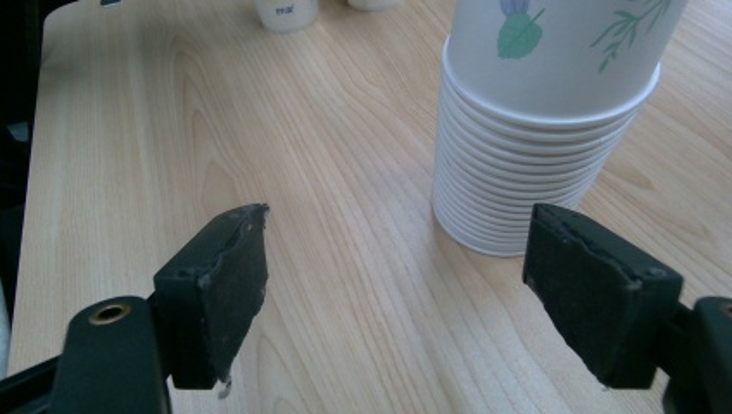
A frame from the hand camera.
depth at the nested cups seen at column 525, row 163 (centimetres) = 13.4
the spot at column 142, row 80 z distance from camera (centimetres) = 31.6
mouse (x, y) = mouse not visible
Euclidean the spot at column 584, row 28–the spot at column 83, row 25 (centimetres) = 46.4
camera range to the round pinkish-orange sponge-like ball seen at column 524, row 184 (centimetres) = round pinkish-orange sponge-like ball not found
